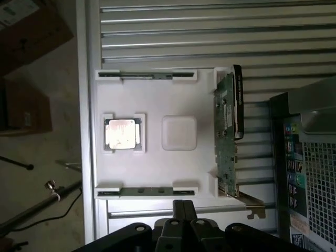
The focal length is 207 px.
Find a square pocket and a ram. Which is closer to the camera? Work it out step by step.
Square pocket: at (179, 131), depth ≈ 16.9 cm
Ram: at (147, 192), depth ≈ 29.3 cm
Depths: 16.9 < 29.3
Closer to the camera: square pocket
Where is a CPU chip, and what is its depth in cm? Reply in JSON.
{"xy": [122, 131], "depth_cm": 29.8}
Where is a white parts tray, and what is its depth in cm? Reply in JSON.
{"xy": [152, 168], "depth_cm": 31.0}
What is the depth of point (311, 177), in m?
0.250
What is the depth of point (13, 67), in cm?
117.2
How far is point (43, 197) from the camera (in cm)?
116.3
